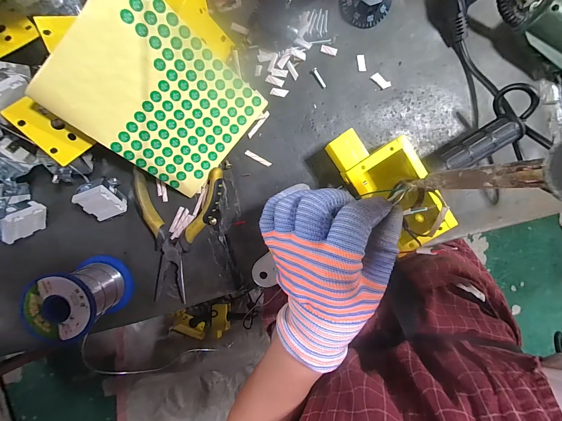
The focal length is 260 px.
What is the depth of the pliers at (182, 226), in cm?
28.3
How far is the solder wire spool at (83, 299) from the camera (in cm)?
26.9
